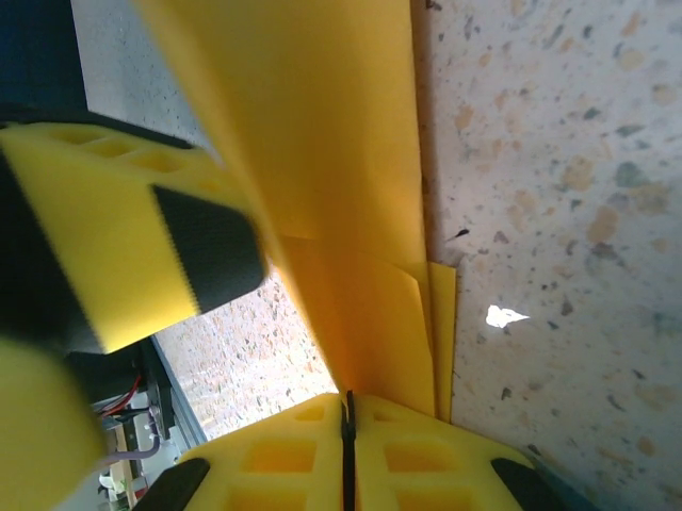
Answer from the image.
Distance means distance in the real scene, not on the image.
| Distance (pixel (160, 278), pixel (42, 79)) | 0.648 meters |
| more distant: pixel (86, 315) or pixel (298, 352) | pixel (298, 352) |
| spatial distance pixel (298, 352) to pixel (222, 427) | 0.129 meters |
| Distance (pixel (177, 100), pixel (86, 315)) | 0.142 meters |
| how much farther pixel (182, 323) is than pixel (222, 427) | 0.040 meters |
